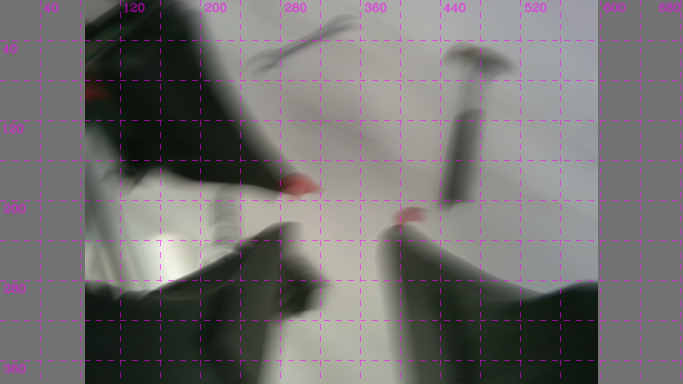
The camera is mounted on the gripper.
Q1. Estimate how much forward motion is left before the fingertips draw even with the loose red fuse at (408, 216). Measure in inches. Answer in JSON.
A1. {"answer_in": 6.0}

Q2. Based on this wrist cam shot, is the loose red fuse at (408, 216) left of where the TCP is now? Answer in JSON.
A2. {"answer": false}

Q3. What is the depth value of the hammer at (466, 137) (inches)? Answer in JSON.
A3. {"answer_in": 16.5}

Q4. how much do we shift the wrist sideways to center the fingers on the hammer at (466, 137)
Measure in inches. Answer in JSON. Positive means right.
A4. {"right_in": 6.6}

